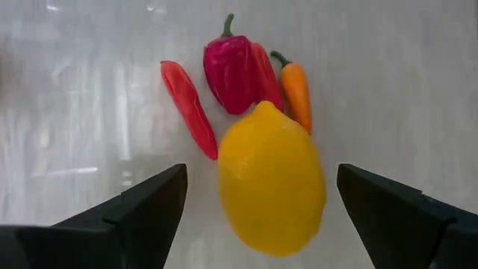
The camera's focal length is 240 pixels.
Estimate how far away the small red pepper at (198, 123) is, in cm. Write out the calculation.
True span ≈ 5.6 cm
Edges: (166, 60), (216, 158)
Span in pixels = √((216 - 166)² + (158 - 60)²) = 110 px
Depth = focal length × true span / span in pixels = 240 × 5.6 / 110 = 12.2 cm
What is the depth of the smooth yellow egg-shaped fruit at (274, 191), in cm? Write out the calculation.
True span ≈ 5.8 cm
Edges: (246, 116), (297, 250)
Span in pixels = √((297 - 246)² + (250 - 116)²) = 143 px
Depth = focal length × true span / span in pixels = 240 × 5.8 / 143 = 9.7 cm
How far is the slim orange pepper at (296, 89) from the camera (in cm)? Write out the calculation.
True span ≈ 1.3 cm
Edges: (285, 94), (307, 86)
Span in pixels = √((307 - 285)² + (94 - 86)²) = 23 px
Depth = focal length × true span / span in pixels = 240 × 1.3 / 23 = 13.6 cm
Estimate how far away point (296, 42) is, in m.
0.145
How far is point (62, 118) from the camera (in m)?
0.121
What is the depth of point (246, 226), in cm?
9.3
